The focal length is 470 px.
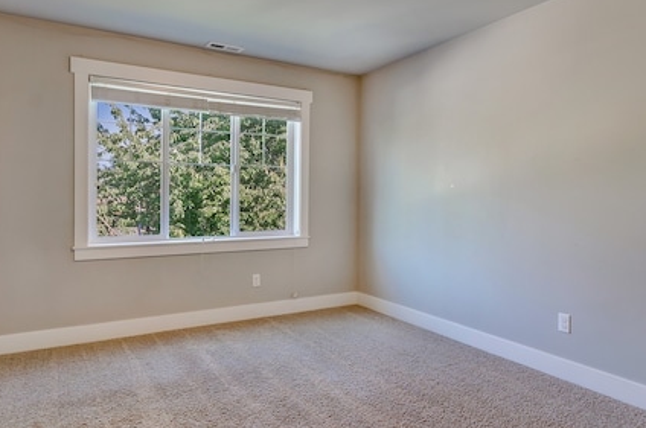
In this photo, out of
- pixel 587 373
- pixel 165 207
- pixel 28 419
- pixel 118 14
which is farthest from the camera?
pixel 165 207

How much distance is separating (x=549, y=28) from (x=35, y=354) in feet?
13.8

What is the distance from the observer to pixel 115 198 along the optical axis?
151 inches

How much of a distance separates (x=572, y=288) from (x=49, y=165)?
3.77 m

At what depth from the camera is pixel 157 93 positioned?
154 inches

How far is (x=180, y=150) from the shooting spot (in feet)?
13.4

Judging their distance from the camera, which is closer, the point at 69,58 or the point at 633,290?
the point at 633,290

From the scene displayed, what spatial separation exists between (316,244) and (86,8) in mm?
2750

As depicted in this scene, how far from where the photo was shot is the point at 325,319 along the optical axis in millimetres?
4366

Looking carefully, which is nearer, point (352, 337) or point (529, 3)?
point (529, 3)

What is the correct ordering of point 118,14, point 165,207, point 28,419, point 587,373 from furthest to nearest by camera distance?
point 165,207, point 118,14, point 587,373, point 28,419

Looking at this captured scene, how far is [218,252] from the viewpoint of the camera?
4.23 m

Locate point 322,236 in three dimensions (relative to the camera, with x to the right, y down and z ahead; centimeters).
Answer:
(-1, 24, 478)

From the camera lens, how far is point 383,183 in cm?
463

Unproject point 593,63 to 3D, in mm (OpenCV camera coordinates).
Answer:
(1630, -905, 2814)

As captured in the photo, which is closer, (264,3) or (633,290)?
(633,290)

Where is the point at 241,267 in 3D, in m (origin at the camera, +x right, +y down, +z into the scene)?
(-0.76, 0.50, 4.35)

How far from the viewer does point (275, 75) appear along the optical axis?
4.48m

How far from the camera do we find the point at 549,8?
3.05 m

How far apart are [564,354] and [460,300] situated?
92 centimetres

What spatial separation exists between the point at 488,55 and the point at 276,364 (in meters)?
2.72

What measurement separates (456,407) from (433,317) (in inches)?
58.3

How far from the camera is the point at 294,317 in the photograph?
14.5ft
